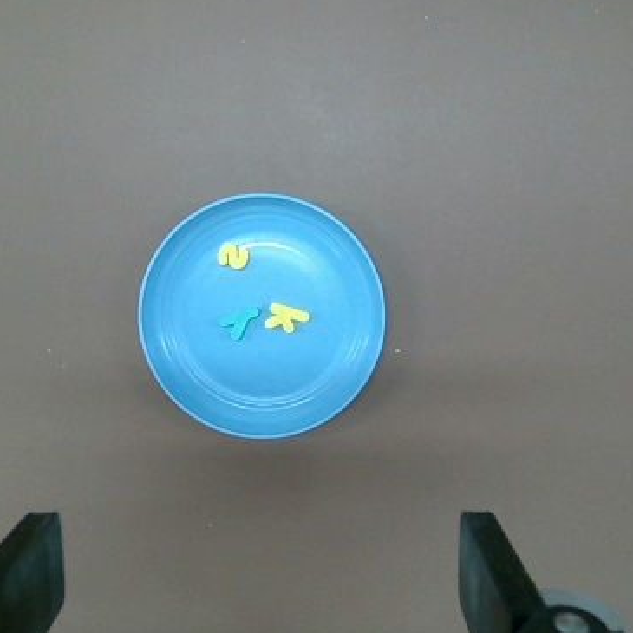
(1) How far ahead of your fingertips is the blue plate at (262,314), counting only the way the gripper faces, in cm?
Solution: about 39.1 cm
(2) Compute the lateral displacement of the blue plate at (262,314) from the center of the fingertips. In cm, please.
Solution: left: 2.6 cm
